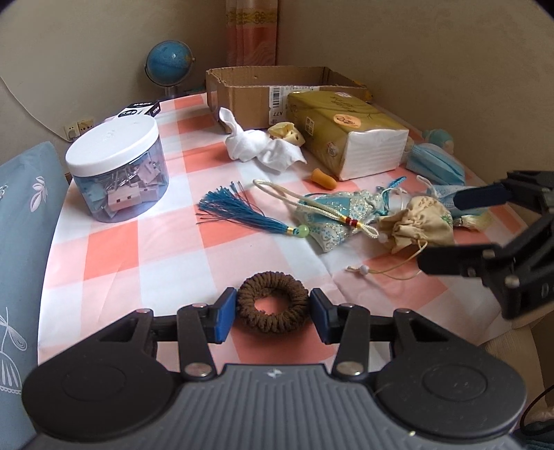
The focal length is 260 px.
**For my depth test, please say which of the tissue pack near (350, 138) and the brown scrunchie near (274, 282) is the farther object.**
tissue pack

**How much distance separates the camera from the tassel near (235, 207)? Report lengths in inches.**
9.0

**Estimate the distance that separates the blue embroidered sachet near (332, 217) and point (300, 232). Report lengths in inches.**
1.1

